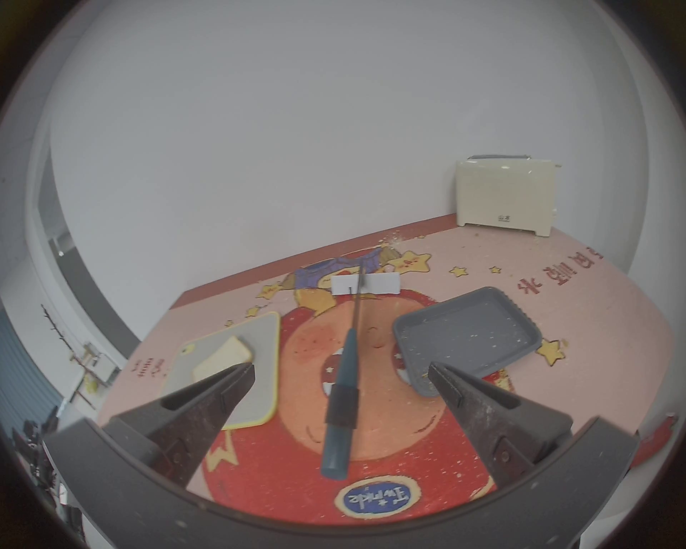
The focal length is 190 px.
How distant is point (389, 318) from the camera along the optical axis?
25.0cm

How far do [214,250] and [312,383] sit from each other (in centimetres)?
54.4

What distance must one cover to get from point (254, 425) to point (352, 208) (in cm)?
48.6

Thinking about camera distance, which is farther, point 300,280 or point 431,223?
point 431,223

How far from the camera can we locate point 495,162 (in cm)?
27.5

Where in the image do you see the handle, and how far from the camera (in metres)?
[344,385], 0.131 metres

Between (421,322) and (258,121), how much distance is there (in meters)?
0.550

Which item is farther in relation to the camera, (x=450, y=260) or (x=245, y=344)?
(x=450, y=260)

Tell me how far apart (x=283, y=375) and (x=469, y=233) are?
0.454 meters

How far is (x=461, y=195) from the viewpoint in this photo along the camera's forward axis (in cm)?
36.5

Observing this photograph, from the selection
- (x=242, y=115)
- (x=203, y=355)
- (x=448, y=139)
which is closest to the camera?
(x=203, y=355)

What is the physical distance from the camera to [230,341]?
10.73 inches

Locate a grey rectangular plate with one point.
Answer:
(468, 335)

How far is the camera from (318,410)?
0.554 feet

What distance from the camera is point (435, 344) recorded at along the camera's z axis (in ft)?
0.630

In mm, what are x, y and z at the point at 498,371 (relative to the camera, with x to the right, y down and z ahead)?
(158, 99, 140)

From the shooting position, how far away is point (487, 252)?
0.299m

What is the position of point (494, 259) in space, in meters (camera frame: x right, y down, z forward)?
(0.273, -0.027, 0.276)

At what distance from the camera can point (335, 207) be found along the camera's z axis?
477 mm
